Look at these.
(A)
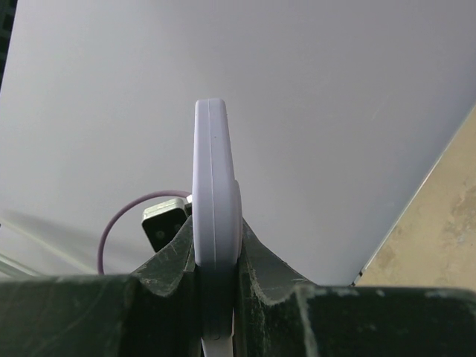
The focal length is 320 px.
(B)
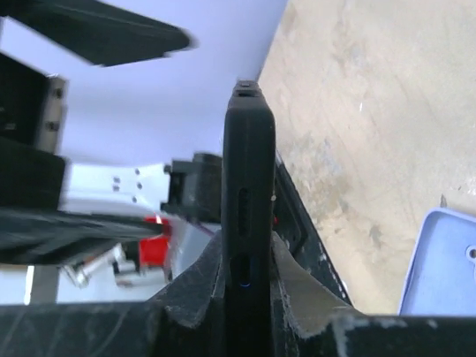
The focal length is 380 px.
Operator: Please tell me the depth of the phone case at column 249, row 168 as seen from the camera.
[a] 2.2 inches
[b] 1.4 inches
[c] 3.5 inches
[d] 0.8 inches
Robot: c
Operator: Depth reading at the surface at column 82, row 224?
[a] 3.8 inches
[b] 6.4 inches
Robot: b
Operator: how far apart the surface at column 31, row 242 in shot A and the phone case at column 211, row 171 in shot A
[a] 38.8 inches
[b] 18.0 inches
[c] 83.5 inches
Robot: a
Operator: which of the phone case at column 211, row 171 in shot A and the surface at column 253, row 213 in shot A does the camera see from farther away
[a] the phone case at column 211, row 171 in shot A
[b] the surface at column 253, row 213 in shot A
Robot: b
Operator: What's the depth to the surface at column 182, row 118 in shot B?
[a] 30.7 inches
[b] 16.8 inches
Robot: a
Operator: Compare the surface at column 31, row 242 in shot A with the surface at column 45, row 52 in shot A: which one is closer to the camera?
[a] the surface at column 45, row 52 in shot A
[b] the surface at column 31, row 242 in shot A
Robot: a
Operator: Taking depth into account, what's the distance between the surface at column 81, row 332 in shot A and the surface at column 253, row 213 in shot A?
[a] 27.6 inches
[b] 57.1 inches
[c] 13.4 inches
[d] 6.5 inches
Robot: a
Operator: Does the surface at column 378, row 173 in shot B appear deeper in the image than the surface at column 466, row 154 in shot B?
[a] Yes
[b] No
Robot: a
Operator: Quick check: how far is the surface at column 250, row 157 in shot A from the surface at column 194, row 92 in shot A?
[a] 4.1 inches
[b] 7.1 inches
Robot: b
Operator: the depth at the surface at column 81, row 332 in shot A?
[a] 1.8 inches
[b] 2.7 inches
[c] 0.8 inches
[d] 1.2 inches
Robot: d
